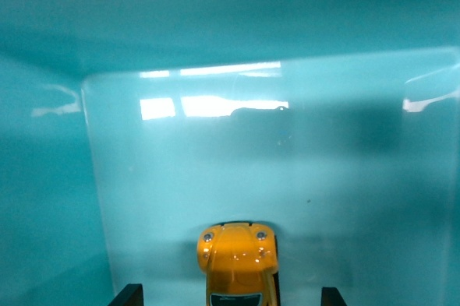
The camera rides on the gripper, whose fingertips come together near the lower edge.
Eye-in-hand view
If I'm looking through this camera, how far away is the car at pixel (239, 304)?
Around 6.4 inches.
